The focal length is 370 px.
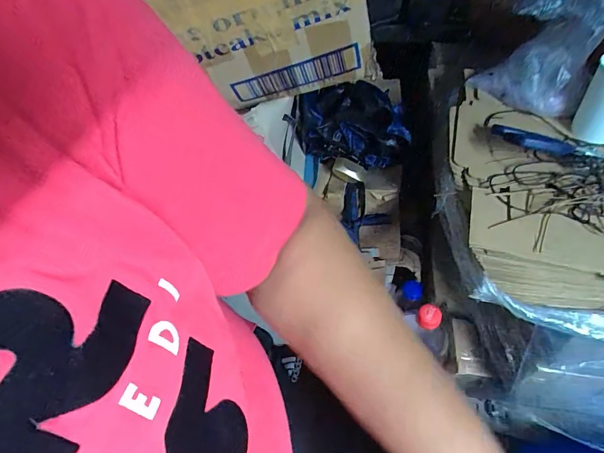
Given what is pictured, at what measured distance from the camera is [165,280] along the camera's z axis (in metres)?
0.161

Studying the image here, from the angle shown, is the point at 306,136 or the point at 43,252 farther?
the point at 306,136

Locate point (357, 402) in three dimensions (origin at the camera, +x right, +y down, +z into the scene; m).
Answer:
(0.036, 0.113, 0.239)

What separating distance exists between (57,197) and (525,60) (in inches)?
22.07

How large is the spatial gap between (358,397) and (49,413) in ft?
0.576

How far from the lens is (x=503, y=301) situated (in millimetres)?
370

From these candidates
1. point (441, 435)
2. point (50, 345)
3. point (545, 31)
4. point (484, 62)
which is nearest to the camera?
point (50, 345)

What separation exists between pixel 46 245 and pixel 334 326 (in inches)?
6.60

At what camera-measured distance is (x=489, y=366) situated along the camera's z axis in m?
0.532

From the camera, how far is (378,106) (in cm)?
49.9

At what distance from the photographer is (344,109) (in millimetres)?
535

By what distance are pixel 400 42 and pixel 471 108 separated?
0.342 meters

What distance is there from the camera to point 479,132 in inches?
18.32

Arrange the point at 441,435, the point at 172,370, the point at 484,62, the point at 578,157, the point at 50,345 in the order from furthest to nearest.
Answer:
the point at 484,62, the point at 578,157, the point at 441,435, the point at 172,370, the point at 50,345

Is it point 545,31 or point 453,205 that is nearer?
point 453,205

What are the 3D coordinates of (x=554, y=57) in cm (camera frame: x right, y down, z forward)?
(30.7, -20.6, 45.4)

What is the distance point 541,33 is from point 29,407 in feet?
2.029

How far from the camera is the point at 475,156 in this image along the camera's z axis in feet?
1.443

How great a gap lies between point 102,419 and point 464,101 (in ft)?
1.742

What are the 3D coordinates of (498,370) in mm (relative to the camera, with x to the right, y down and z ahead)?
(277, 203, 526)

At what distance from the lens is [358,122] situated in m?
0.533

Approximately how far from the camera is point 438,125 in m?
0.534

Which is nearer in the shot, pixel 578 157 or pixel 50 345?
pixel 50 345
